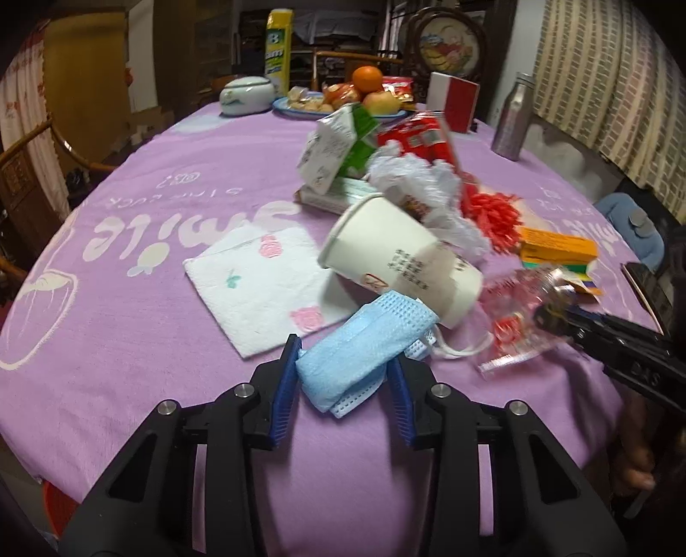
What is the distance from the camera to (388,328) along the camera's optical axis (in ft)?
0.353

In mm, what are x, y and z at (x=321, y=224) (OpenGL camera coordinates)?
(-19, 42, -220)

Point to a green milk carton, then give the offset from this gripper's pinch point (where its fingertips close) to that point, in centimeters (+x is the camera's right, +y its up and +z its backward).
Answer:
(335, 146), offset (-0.6, 13.1, -5.2)

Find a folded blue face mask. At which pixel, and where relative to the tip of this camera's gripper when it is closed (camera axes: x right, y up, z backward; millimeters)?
(369, 339), offset (11, 8, 24)

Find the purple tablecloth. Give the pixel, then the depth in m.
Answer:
(172, 343), 0.131 m

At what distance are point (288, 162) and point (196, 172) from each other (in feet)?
0.406

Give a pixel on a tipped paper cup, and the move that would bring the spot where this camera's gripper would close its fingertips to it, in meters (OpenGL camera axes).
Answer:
[399,266], offset (0.028, 0.039, -0.001)

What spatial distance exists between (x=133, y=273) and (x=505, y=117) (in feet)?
2.219

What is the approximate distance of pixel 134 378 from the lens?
0.109 m

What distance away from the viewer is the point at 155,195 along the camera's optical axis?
0.806 ft

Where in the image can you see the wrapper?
(515, 309)

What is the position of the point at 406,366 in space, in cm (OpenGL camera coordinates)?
(2.4, -3.5, -9.4)

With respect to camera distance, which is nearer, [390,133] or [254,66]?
[390,133]

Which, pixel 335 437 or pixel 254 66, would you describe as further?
pixel 254 66

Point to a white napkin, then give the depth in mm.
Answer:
[257, 283], 165 mm

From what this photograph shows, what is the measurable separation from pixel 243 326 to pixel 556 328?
0.617 feet

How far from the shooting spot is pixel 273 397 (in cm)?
7.6

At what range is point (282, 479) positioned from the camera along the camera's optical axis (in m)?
0.088

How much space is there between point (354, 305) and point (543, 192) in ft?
1.443

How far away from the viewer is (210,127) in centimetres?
43.5

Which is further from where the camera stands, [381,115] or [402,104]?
[402,104]

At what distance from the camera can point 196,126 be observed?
44.7 cm

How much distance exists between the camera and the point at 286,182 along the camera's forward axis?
0.886 feet
